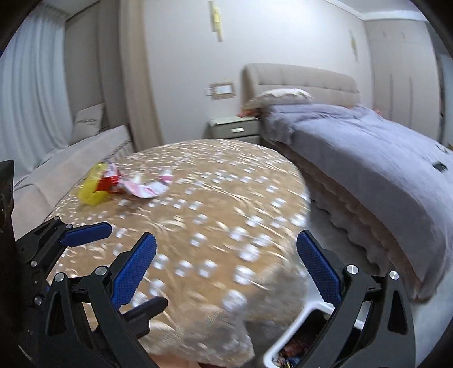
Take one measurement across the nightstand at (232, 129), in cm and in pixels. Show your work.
Physical span ≈ 49.3 cm
Edge pixels: (210, 128), (259, 131)
Apparent span = √((259 - 210)² + (131 - 128)²) = 49 px
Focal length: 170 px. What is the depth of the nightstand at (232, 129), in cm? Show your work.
Depth = focal length · physical span / apparent span = 170 · 49.3 / 49 = 171.0 cm
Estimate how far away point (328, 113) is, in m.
1.278
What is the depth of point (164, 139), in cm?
189.4
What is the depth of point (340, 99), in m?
1.851
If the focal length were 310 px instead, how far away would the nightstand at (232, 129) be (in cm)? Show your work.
Depth = focal length · physical span / apparent span = 310 · 49.3 / 49 = 311.9 cm
